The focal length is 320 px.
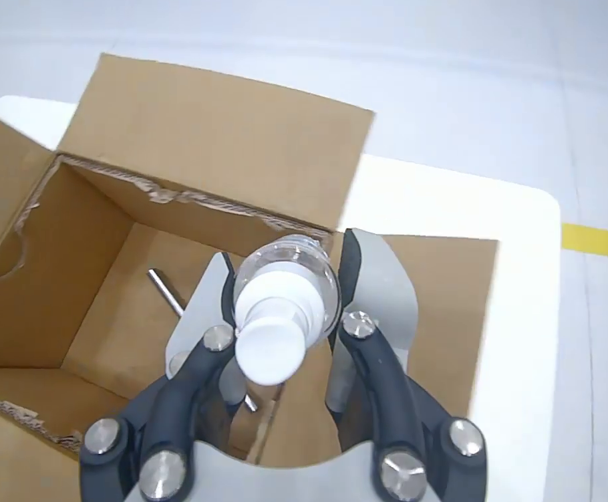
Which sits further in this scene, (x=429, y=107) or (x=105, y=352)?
(x=429, y=107)

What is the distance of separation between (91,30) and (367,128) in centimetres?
193.7

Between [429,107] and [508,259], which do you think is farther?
[429,107]

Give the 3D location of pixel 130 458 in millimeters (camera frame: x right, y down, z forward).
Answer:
(-38, 46, 71)

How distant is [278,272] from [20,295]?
14.95 inches

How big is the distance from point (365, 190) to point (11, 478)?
0.460 m

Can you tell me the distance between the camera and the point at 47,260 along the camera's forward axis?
35.3 cm

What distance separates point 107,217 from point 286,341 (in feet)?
1.398

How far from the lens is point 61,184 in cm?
34.0

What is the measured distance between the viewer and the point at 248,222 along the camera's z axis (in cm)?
31.6

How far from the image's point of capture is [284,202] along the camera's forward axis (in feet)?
0.962

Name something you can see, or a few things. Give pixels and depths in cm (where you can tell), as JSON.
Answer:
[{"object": "clear bottle", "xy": [281, 302]}, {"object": "box", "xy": [100, 236], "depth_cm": 41.5}]

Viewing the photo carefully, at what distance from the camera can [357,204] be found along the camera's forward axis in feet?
1.496

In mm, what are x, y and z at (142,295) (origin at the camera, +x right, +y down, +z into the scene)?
(-217, 62, 434)

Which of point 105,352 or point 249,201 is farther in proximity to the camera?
point 105,352

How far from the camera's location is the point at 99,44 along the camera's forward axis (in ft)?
4.863

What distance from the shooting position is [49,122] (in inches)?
21.47

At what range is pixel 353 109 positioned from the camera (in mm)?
310
